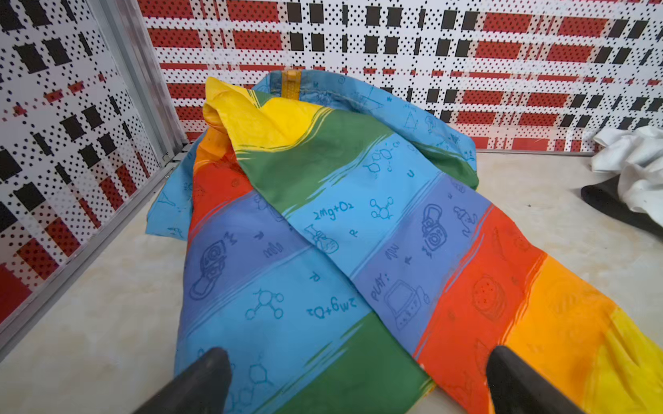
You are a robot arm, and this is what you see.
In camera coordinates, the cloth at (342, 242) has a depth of 17.8 centimetres.
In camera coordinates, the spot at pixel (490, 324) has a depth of 17.9 centimetres.
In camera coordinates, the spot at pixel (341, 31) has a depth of 39.7 centimetres.
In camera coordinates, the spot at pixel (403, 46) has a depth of 40.3 centimetres.
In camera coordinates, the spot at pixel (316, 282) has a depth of 16.5 centimetres.
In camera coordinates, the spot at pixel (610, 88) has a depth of 41.2 centimetres.
